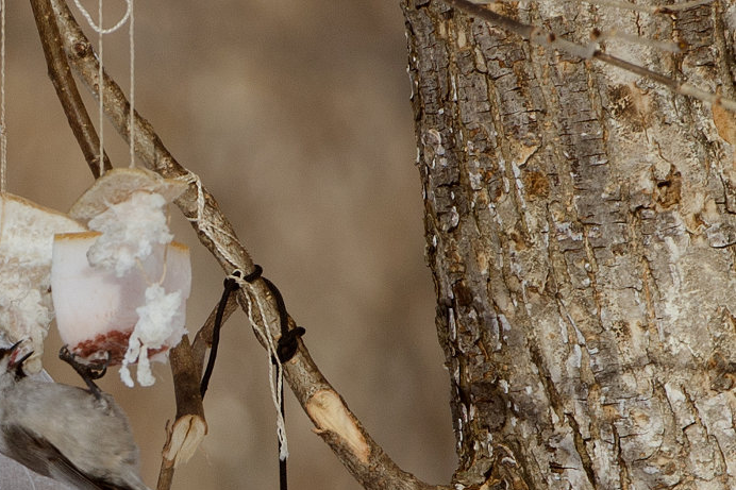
Q1. Please check if the white fat in feeder at [121, 275]'s width goes beyond 0.023 metres. Yes or no?
A1. Yes

Q2. Compare the depth of the small gray bird at [60, 433] and the white string at [271, 371]. Which is farther?
A2. The white string

Q3. What's the span of the white fat in feeder at [121, 275] along its longest direction? A rough figure will do.
A3. Approx. 0.07 metres

